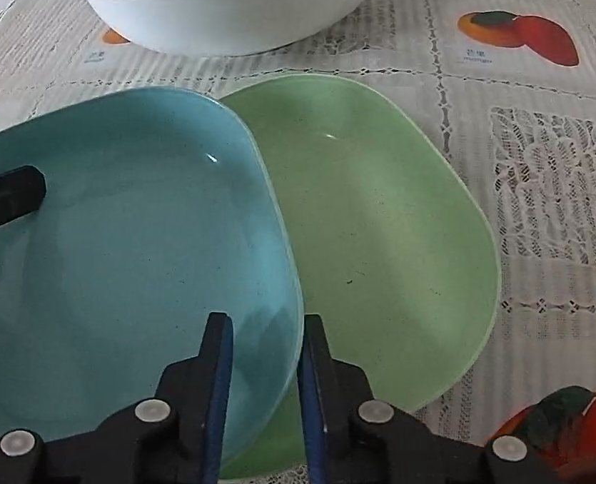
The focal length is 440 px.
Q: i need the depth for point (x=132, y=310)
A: It's about 14.6 centimetres away.
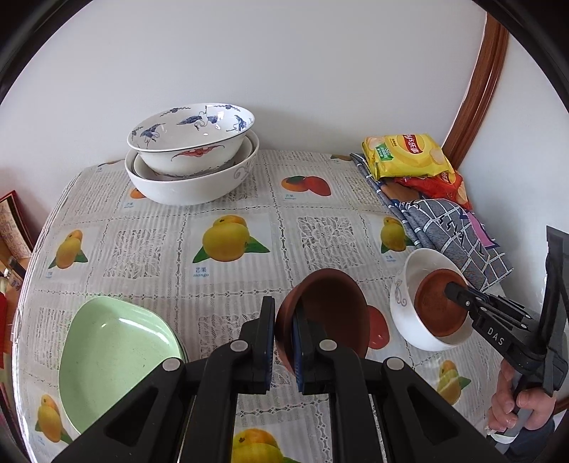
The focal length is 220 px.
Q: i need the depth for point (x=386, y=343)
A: It's about 20.7 centimetres away.
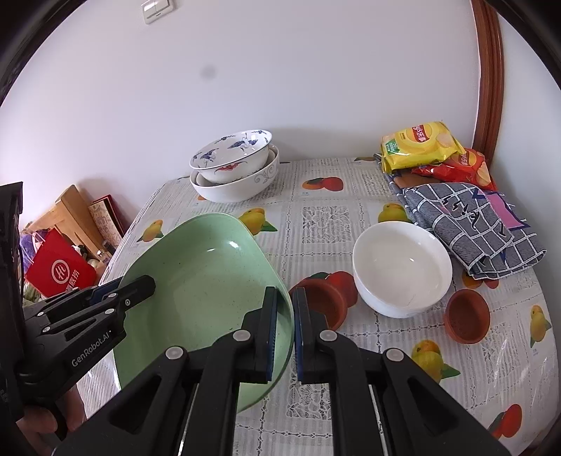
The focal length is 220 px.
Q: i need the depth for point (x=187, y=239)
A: It's about 16.4 centimetres away.
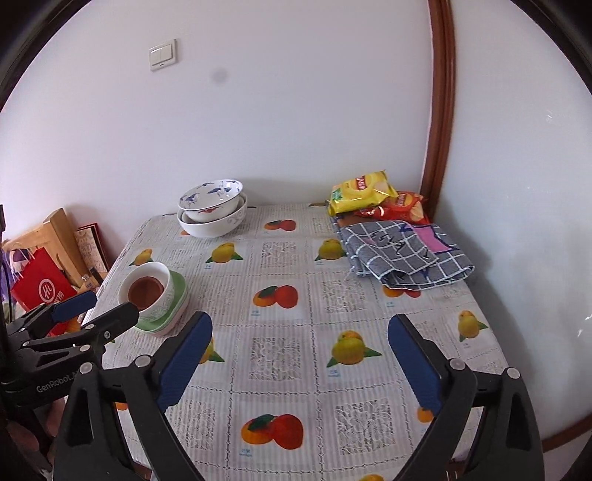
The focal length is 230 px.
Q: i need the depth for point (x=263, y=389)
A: It's about 28.2 centimetres away.
